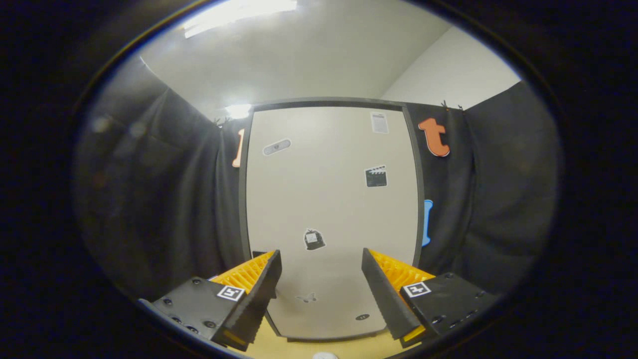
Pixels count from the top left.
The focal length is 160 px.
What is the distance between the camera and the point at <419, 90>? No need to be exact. 106 cm
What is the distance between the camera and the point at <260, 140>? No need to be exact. 30 cm
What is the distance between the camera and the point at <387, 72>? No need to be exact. 127 cm
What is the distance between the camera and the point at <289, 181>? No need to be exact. 29 cm
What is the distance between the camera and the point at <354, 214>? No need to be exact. 28 cm
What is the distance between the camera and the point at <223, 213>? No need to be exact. 80 cm
